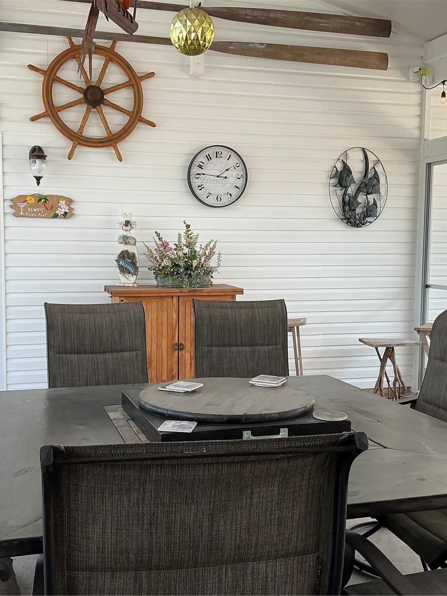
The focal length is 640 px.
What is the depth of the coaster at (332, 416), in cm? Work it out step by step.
Opposite edges: (312, 414), (348, 417)
Physical size ≈ 12.0 cm
Apparent size = √((348 − 312)² + (417 − 414)²) = 36 px
Depth = focal length × physical size / apparent size = 640 × 12.0 / 36 = 213.3 cm
